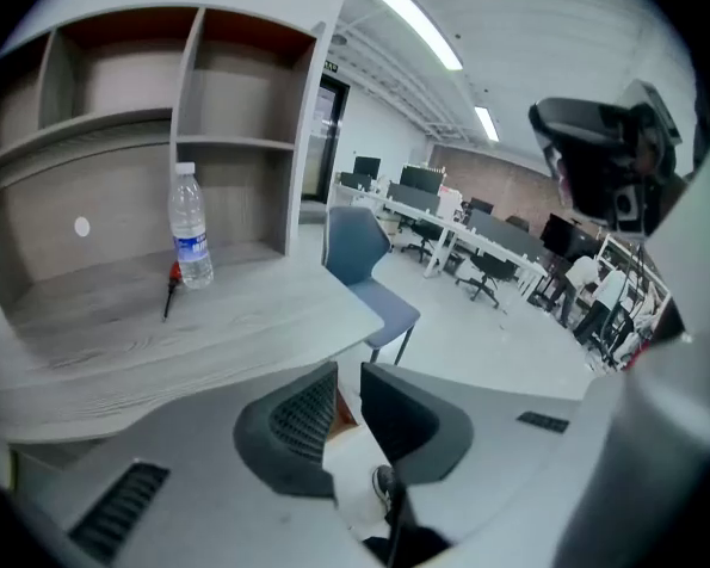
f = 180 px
Question: Estimate the distance from the camera to point x=500, y=294. [meters] A rough figure will do. Tell me briefly.
Answer: Roughly 2.5 metres from the viewpoint.

Question: how far away is point x=228, y=363 from point x=500, y=294
[meters] A rough figure will do. Tell me briefly.
Answer: About 3.4 metres apart.

Question: Please tell me the depth of point x=451, y=371 as seen from the camera. [meters] A rough figure will do. Tell me briefly.
Answer: It's roughly 1.2 metres from the lens.

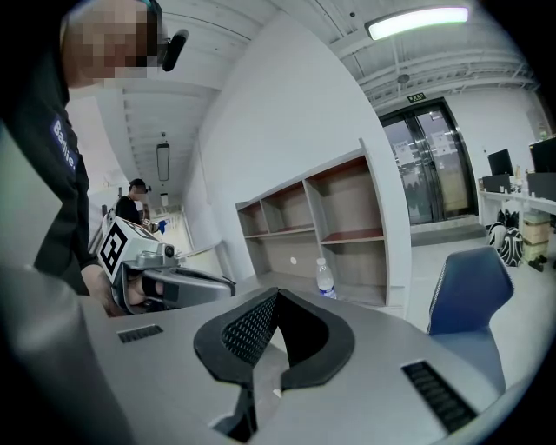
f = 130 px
Question: Estimate the distance from the camera to point x=196, y=199. [meters] A rough figure will do. Tell me briefly.
Answer: Roughly 2.2 metres from the viewpoint.

Question: how far away is point x=393, y=263 from point x=273, y=183
[meters] A rough figure will do. Tell me briefly.
Answer: About 0.7 metres apart.

Question: Please tell me the depth of point x=306, y=172 as seen from the camera. [meters] A rough figure will do. Tell me briefly.
Answer: It's roughly 0.6 metres from the lens.

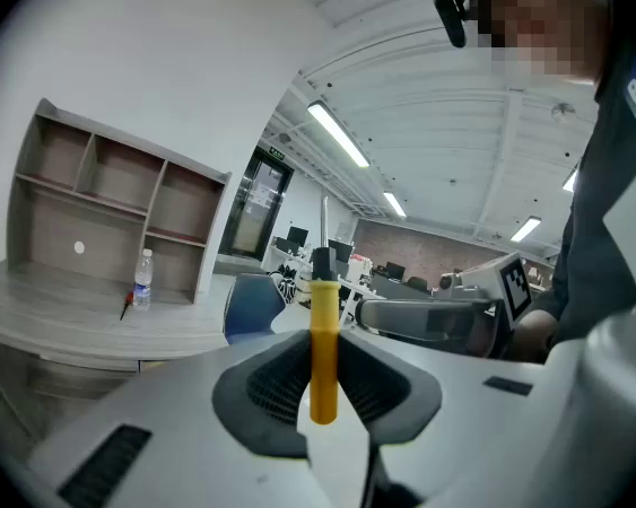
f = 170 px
Question: Estimate the distance from the camera to point x=381, y=248. [meters] A rough figure will do. Tell me briefly.
Answer: Roughly 5.1 metres from the viewpoint.

Question: how far away is point x=409, y=269 from point x=389, y=133
[meters] A rough figure will do. Tell me briefly.
Answer: About 3.7 metres apart.

Question: Please tell me the depth of point x=389, y=133 as seen from the camera. [meters] A rough figure will do. Tell me briefly.
Answer: It's roughly 1.9 metres from the lens.

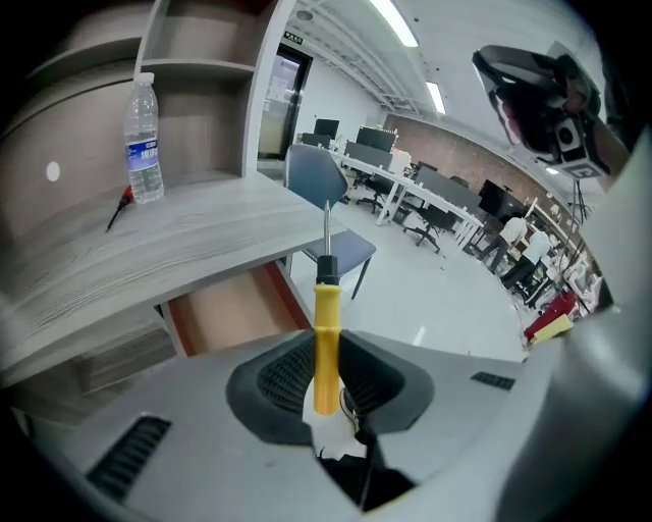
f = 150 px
Question: Estimate the distance from the camera to point x=366, y=283. [meters] A rough figure will do. Tell me briefly.
Answer: Roughly 1.3 metres from the viewpoint.

Question: how far away is point x=363, y=162 from point x=219, y=332
[meters] A rough figure will do. Tell me briefly.
Answer: About 2.5 metres apart.

Question: Please tell me the depth of point x=219, y=332 as seen from the camera. [meters] A rough figure will do. Tell me briefly.
Answer: It's roughly 0.2 metres from the lens.

